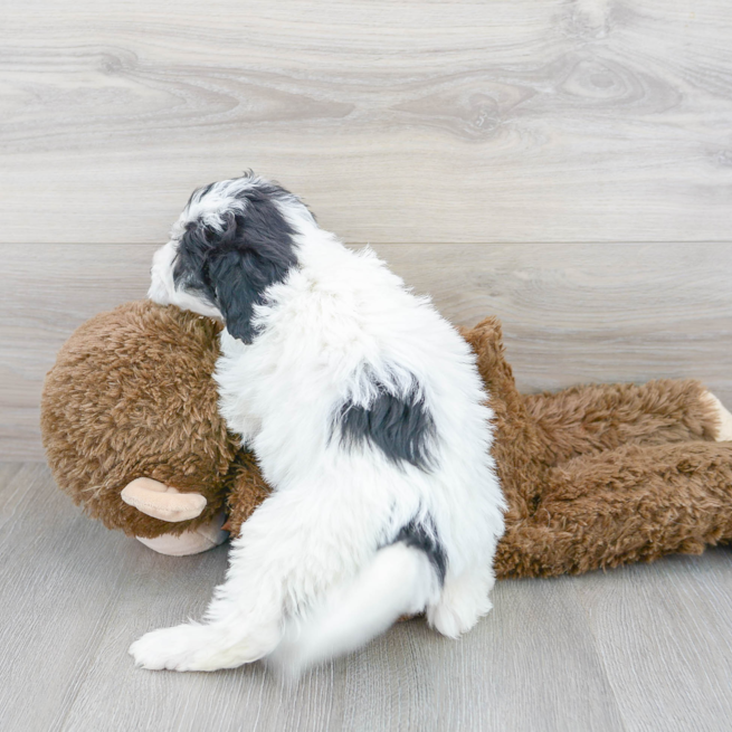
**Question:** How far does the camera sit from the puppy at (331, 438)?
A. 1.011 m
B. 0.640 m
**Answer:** B. 0.640 m

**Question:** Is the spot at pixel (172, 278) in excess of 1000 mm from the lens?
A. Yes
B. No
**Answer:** B. No

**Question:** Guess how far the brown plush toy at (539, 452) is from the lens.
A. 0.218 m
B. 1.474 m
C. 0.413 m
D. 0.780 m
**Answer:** D. 0.780 m

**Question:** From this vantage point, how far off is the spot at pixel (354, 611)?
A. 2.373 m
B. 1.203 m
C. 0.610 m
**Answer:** C. 0.610 m

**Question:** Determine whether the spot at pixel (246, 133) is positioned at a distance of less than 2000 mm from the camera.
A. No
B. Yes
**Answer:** B. Yes

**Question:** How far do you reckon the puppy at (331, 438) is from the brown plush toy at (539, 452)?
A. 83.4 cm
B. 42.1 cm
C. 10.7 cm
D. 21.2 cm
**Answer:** D. 21.2 cm

